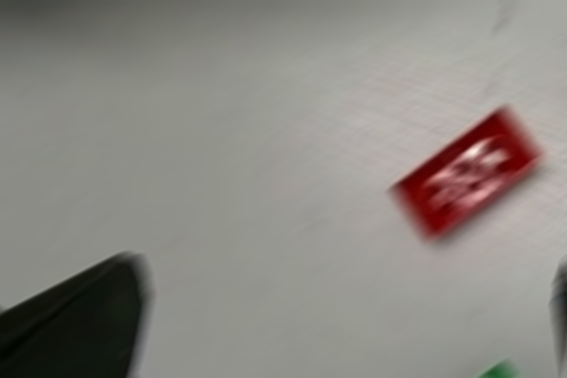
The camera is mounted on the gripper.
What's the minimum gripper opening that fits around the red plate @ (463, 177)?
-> 3.3 cm
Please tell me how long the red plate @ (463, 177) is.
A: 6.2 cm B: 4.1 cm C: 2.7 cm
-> A
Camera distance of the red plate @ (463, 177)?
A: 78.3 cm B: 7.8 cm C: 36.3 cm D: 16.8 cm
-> C
